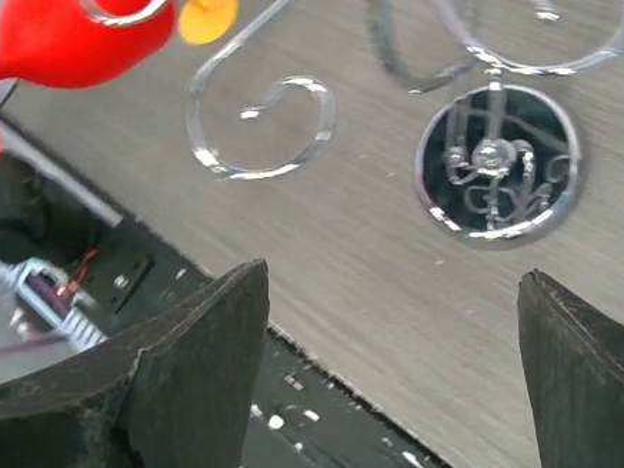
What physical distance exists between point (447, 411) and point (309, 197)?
0.762 ft

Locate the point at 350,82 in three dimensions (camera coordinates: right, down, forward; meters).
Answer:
(0.039, -0.150, 0.603)

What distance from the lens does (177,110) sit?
0.691m

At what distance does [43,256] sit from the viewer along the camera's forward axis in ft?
2.077

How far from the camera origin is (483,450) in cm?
46.6

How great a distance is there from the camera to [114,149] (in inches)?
28.20

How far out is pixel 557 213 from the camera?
0.471m

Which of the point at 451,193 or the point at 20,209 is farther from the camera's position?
the point at 20,209

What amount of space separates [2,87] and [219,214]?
40.1cm

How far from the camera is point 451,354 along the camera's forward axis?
1.623 ft

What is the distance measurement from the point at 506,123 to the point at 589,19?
12.7cm

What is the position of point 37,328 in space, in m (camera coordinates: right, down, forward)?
(-0.282, 0.098, 0.693)

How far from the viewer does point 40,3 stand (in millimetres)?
365

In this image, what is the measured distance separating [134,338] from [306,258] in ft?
1.552

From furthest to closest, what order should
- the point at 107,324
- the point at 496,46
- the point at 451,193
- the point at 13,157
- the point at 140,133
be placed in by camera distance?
the point at 140,133 → the point at 107,324 → the point at 13,157 → the point at 496,46 → the point at 451,193

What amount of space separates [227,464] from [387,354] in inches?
16.13

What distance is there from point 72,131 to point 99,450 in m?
0.740

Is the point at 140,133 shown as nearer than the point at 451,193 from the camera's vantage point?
No

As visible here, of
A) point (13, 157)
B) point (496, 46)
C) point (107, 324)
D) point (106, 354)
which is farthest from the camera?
point (107, 324)

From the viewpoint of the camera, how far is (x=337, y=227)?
569mm

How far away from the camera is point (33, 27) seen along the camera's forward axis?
36.4 centimetres

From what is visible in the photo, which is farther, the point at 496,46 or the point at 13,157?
the point at 13,157

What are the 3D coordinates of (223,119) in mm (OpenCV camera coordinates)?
(-90, -121, 660)
